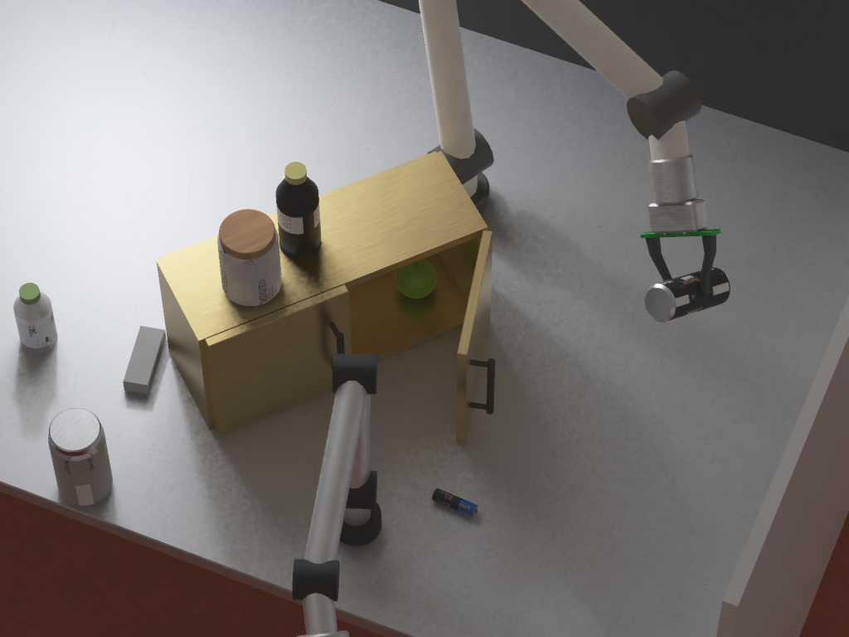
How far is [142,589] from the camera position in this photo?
15.632ft

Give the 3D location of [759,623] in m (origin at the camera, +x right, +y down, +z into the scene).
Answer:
(0.457, 0.415, 3.877)

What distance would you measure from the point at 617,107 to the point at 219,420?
2.790ft

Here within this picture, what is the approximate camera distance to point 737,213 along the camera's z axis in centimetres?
434.6

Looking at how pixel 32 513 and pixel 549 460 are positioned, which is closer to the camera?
pixel 549 460

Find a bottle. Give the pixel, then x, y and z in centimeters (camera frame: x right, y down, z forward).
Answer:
[298, 214], at (-17.3, -14.3, 392.2)

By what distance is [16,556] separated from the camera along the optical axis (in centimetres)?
480.1

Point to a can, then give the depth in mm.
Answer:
(686, 295), 3865 mm

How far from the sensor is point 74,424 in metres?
3.961

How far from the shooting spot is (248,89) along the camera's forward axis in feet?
14.715

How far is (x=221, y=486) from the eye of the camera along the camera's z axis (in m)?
4.075

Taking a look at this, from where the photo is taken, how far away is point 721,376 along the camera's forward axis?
4179mm

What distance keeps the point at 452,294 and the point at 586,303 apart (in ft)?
0.660

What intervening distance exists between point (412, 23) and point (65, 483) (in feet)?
3.338

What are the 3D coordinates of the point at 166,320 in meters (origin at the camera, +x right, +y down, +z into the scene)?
(-0.374, 0.003, 4.123)

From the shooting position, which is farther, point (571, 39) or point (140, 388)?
point (140, 388)

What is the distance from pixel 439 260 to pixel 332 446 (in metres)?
0.571

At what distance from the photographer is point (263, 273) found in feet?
12.811

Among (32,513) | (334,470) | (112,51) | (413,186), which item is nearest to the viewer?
(334,470)
